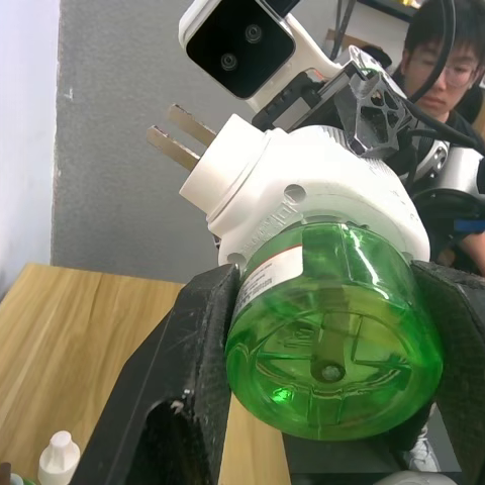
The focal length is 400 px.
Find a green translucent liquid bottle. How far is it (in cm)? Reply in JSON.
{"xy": [335, 359], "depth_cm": 8.0}
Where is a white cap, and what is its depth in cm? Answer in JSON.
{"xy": [60, 459], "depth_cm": 26.3}
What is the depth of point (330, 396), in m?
0.085
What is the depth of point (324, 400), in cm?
8.5
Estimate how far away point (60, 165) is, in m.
0.617
